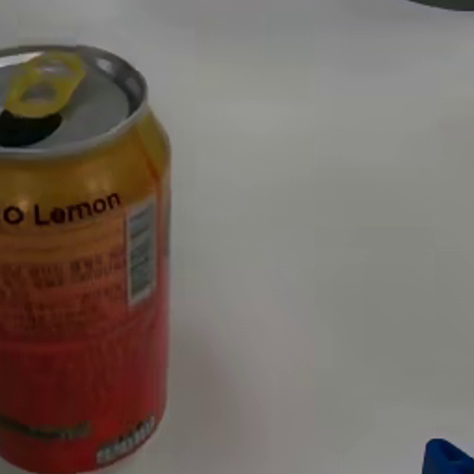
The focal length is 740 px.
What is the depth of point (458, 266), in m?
0.318
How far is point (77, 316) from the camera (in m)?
0.183
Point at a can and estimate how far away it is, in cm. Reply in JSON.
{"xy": [49, 209], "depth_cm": 16.3}
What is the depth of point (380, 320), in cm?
29.1
